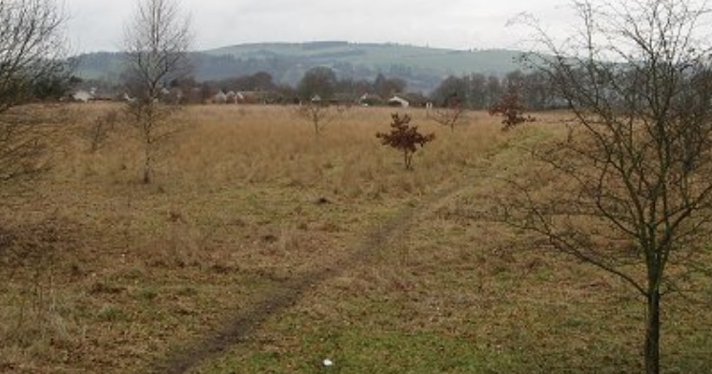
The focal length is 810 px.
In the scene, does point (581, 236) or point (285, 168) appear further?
point (285, 168)

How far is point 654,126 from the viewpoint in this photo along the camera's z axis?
8.51 m

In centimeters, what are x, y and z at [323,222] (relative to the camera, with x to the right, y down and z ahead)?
(-74, 83, 1893)

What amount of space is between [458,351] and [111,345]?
4140mm

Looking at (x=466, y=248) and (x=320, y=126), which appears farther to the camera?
(x=320, y=126)

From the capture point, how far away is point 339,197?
76.5 ft

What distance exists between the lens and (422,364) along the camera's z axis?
372 inches

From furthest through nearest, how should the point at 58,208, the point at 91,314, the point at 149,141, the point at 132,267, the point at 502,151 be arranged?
the point at 502,151 → the point at 149,141 → the point at 58,208 → the point at 132,267 → the point at 91,314

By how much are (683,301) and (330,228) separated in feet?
27.6

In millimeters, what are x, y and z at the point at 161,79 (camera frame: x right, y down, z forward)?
(-6437, -3574, 27392)

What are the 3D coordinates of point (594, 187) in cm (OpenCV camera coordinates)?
(271, 1, 900)

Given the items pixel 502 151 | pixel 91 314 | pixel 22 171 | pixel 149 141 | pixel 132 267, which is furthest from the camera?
pixel 502 151

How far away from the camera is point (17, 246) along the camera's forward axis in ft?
51.2

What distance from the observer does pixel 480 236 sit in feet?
57.1

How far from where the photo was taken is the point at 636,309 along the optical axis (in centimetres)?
1188

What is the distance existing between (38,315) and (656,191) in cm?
745

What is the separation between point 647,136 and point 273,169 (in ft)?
66.3

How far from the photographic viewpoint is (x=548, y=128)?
1701 inches

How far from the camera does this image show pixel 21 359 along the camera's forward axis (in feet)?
28.8

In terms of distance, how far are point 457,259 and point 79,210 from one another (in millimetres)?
9984

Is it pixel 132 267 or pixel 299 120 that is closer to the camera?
pixel 132 267

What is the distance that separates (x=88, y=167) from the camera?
28.6 meters

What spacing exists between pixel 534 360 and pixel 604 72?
11.7 ft
